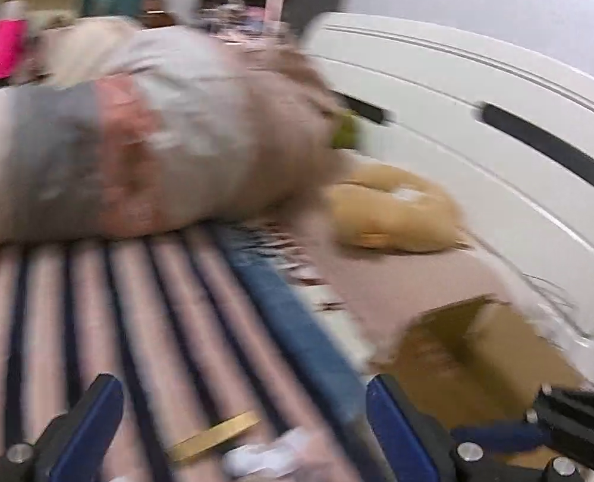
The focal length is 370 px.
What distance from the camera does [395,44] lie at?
1039 millimetres

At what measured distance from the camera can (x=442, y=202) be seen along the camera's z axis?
744 millimetres

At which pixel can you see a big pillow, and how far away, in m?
[39, 169], 0.415 m

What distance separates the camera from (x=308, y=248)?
701mm

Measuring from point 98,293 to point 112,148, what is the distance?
0.725 feet

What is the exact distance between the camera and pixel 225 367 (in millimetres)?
409

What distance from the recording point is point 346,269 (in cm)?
62.1

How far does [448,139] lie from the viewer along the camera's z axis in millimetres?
898

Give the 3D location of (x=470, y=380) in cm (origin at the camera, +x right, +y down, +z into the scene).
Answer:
(22.0, 16.4, 39.3)

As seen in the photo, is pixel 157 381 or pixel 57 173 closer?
pixel 157 381

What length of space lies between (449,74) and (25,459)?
3.626 feet

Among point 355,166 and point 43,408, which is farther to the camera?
point 355,166

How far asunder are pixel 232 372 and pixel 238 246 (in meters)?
0.303

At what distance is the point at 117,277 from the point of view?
0.494 metres

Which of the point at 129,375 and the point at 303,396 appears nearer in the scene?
the point at 129,375

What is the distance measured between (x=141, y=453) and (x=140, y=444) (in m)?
0.010

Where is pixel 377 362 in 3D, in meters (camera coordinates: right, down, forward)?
(0.112, 0.161, 0.465)

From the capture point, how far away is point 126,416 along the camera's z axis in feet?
0.997
